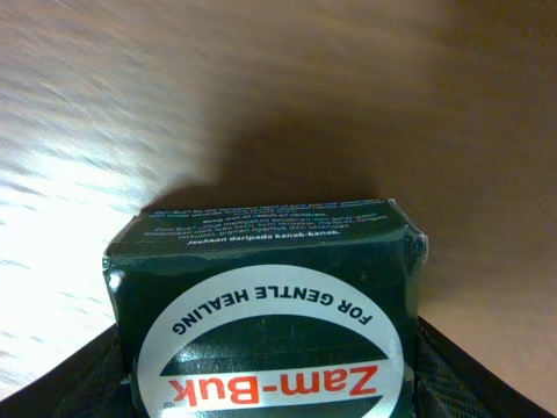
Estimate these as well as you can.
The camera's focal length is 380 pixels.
Of the point at column 335, row 194 and the dark green Zam-Buk box at column 268, row 279, which has the smaller depth?
the dark green Zam-Buk box at column 268, row 279

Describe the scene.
A dark green Zam-Buk box with white and red printing appears upside down in the lower part of the view, between dark gripper fingers. Behind it is a blurry brown surface with a bright glare on the left.

What distance is there between the point at column 283, row 43 and the point at column 427, row 156?
0.045 metres

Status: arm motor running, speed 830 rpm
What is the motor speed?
830 rpm

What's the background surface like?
It is a brown, wood-like surface, out of focus and shiny on the left.

The dark green Zam-Buk box at column 268, row 279 from the point at column 482, row 117, distance?
0.068 metres

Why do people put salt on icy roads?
Salt lowers the freezing point of water, which helps the ice melt.

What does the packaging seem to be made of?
It looks like thin, glossy printed cardboard, possibly with a clear plastic wrap.

